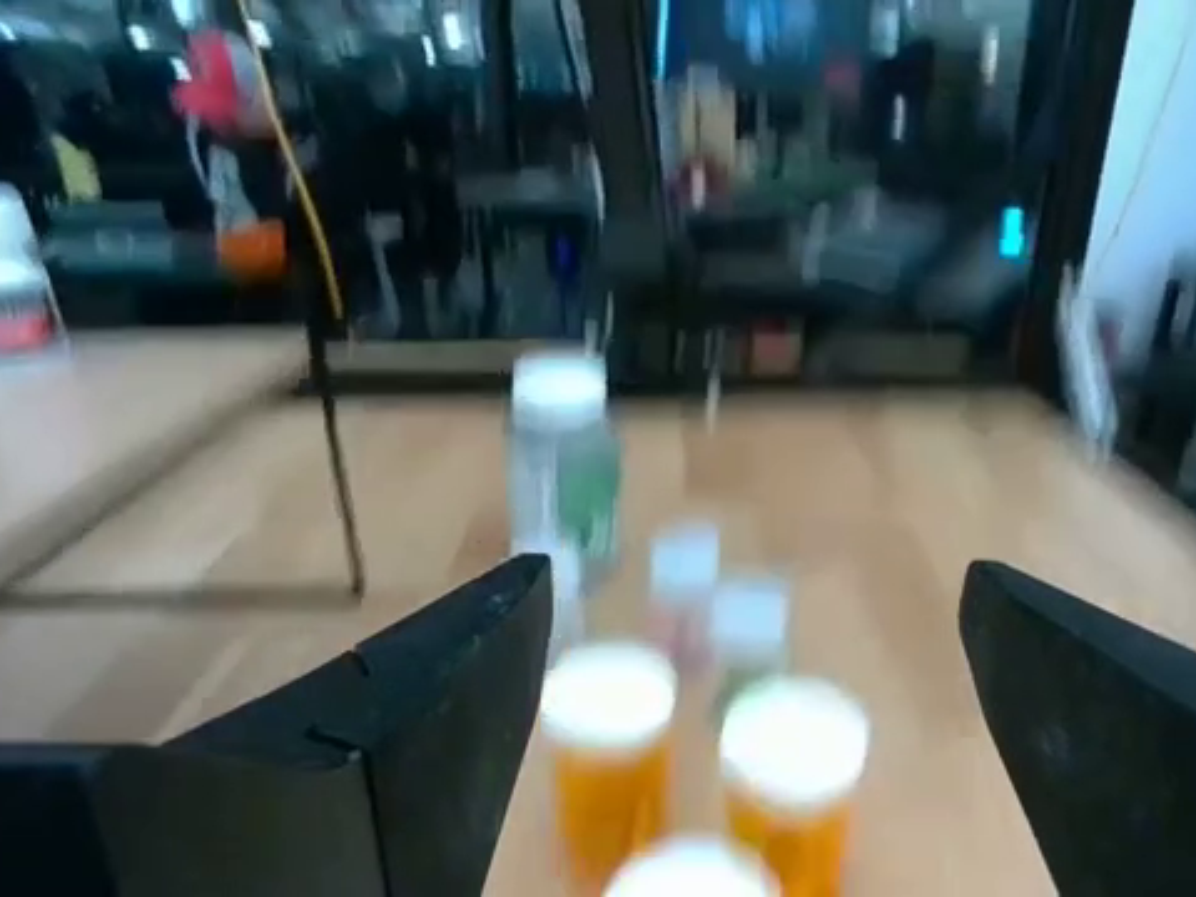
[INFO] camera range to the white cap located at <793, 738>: 24.3 cm
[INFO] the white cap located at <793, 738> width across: 4.4 cm
